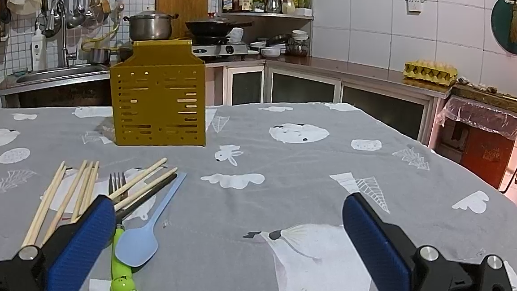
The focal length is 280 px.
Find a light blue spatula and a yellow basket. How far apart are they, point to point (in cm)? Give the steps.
Light blue spatula: at (137, 245), depth: about 20.9 cm
Yellow basket: at (159, 87), depth: about 41.7 cm
Difference in the image plane: about 15.5 cm
Depth difference = 41.7 - 20.9 = 20.8 cm
Straight-line distance = sqrt(difference in the image plane^2 + depth difference^2) = sqrt(15.5^2 + 20.8^2) = 25.9 cm
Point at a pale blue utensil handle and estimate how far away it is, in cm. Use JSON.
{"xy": [180, 178], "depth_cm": 33.7}
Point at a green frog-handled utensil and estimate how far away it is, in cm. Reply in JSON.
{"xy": [122, 284], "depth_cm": 16.2}
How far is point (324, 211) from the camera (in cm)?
27.2
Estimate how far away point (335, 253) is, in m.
0.210
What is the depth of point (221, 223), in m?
0.257
